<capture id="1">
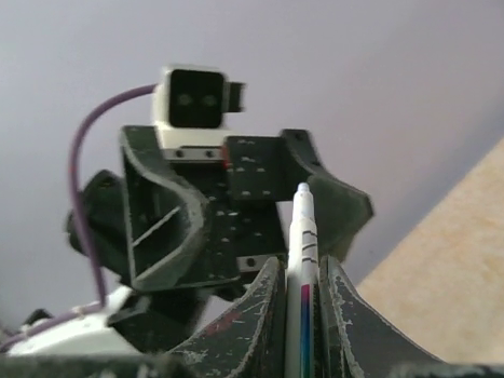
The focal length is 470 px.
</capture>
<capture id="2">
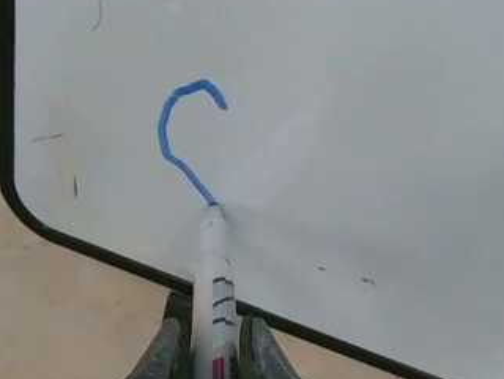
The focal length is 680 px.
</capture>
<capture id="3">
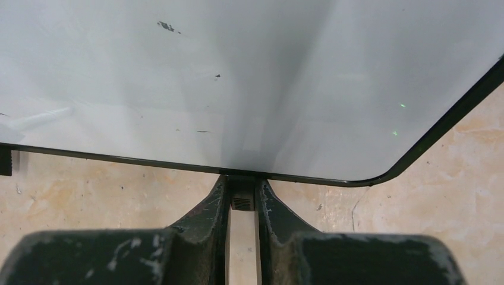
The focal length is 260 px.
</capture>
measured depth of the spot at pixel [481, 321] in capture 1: 0.545 m
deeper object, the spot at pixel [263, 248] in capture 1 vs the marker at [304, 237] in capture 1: the spot at pixel [263, 248] in capture 1
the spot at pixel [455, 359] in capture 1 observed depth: 0.533 m
